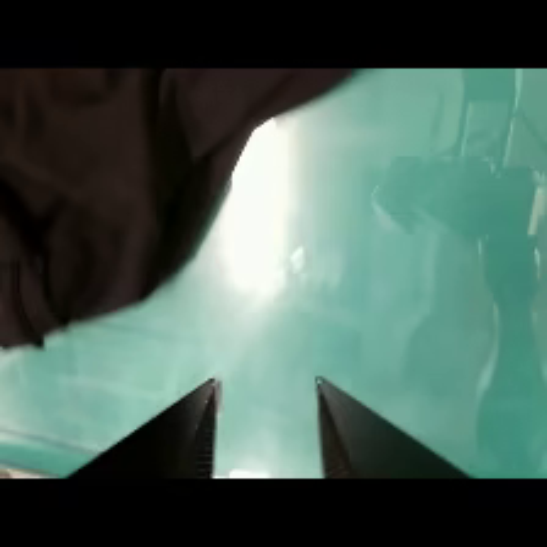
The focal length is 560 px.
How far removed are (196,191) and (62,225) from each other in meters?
0.10

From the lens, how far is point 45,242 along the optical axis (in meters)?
0.36

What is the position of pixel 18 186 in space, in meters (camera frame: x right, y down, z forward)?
(-0.138, -0.074, 0.354)

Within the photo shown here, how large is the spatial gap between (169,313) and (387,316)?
13.7 cm

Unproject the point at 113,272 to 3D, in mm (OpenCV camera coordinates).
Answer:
(-78, -20, 354)

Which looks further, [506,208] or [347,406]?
[506,208]

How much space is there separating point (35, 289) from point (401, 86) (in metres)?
0.26

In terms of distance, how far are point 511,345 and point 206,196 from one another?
0.18 m

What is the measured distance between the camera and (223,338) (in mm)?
355

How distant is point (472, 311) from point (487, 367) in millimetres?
35

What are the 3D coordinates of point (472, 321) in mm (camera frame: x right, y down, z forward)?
(125, 9, 299)

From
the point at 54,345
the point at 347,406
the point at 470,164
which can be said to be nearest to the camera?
the point at 347,406

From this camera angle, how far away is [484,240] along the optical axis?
11.10 inches

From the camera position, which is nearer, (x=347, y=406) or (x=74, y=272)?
(x=347, y=406)

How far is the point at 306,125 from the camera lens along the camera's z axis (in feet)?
0.94

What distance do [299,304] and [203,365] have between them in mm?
82

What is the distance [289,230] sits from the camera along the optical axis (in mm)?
313

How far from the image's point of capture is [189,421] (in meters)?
0.13

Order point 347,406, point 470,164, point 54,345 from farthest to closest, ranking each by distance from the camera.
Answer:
point 54,345, point 470,164, point 347,406

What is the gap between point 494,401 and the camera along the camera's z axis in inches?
12.35

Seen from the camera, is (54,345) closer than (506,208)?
No

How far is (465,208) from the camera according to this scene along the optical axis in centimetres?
27.9

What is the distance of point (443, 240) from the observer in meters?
0.29
